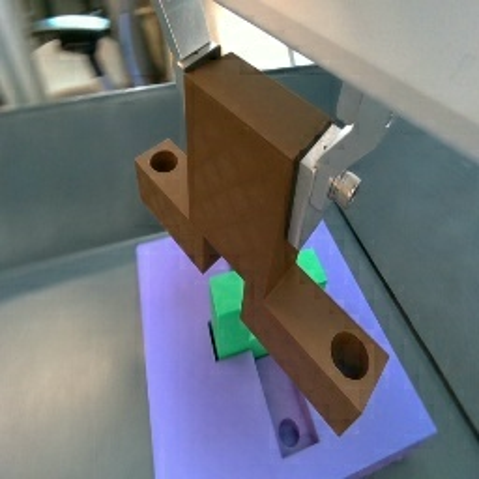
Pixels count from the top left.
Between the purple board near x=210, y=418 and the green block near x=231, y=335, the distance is 5 cm.
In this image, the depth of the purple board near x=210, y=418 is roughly 24 cm.
